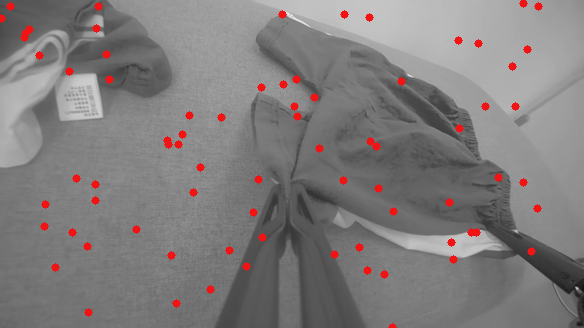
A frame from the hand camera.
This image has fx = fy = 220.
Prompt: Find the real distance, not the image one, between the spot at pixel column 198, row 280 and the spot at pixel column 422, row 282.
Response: 19.2 cm

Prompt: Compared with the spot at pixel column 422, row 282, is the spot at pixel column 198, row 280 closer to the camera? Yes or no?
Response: Yes

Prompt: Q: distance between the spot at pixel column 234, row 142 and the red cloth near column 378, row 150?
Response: 12.9 cm

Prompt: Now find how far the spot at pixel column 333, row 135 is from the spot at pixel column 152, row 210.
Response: 14.6 cm

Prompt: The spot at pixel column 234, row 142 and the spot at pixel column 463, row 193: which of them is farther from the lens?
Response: The spot at pixel column 463, row 193

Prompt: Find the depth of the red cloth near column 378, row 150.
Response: 20.7 cm

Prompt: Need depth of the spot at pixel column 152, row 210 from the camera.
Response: 14.2 cm

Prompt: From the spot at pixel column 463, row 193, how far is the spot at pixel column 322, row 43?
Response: 24.3 cm

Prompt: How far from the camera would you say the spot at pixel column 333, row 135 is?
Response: 19.2 cm

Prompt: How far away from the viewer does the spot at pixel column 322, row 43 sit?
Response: 28.7 cm

